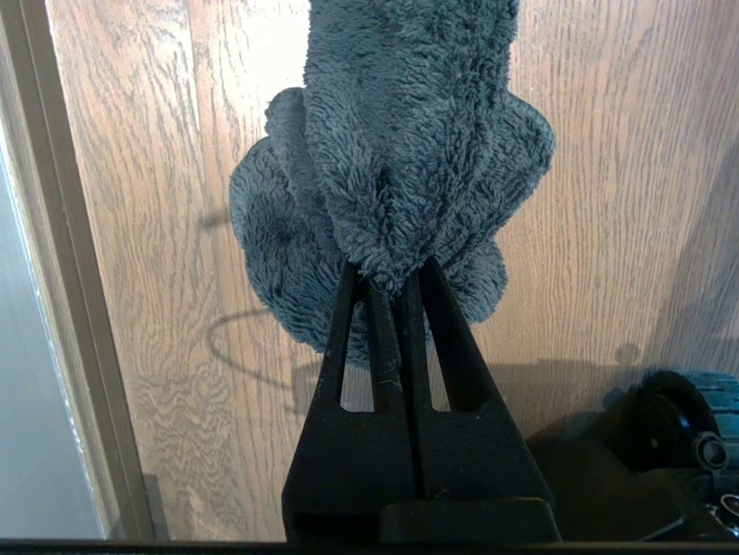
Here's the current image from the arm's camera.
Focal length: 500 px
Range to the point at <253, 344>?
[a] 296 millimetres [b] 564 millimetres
[b] 564 millimetres
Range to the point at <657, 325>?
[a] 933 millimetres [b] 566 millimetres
[b] 566 millimetres
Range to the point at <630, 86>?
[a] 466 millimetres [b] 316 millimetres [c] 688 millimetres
[a] 466 millimetres
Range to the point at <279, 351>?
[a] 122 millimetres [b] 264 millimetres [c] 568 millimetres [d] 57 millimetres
[c] 568 millimetres
